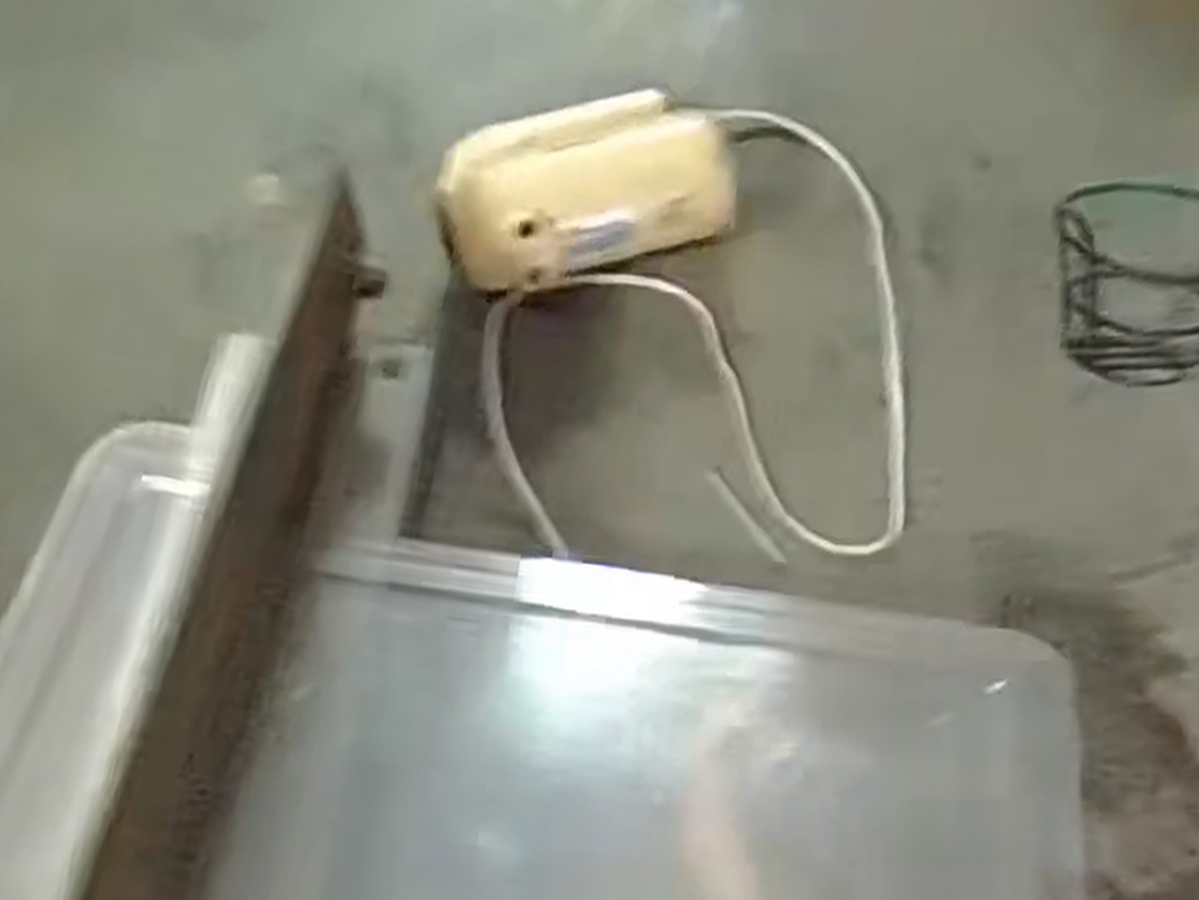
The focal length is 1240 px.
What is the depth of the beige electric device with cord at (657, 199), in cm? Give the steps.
Endpoints: (445, 248), (887, 248)
Physical size ≈ 24.8 cm
Size in pixels = 887 - 445 = 442 px
Distance = focal length × physical size / size in pixels = 1240 × 24.8 / 442 = 69.6 cm
